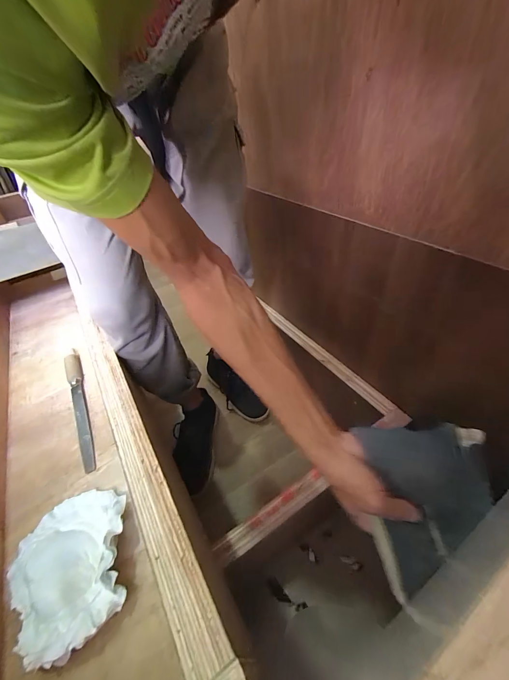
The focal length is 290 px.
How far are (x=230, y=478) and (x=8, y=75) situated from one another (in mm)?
748

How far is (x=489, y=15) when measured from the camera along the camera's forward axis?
26.5 cm

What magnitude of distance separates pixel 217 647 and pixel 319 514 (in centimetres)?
55.5

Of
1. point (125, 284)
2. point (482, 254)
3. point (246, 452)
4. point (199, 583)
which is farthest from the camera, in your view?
point (246, 452)

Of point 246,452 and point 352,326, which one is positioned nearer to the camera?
point 352,326

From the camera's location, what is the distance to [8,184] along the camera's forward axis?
170.6cm

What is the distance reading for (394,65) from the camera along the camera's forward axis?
340 millimetres

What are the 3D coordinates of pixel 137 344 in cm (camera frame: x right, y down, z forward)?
(-19.0, 0.7, 46.9)

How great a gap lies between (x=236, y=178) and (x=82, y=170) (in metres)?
0.351

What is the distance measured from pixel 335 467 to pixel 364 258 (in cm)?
35.0

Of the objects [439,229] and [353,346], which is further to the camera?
[353,346]

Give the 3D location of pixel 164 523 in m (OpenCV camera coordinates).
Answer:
(-0.084, 0.172, 0.271)

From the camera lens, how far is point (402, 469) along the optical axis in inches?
14.63

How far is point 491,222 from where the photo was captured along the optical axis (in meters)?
0.322

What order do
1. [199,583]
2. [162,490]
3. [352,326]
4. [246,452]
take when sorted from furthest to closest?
[246,452] → [352,326] → [162,490] → [199,583]

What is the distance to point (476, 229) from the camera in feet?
1.115

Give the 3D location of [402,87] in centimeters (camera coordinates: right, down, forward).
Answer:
(17.7, -30.0, 34.5)

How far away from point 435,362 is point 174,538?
17.52 inches

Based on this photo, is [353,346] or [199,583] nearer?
[199,583]

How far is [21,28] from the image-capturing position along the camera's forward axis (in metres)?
0.132

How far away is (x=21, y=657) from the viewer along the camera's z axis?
31.6cm

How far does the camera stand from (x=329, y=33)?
1.300 feet

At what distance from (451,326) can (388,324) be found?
100 millimetres
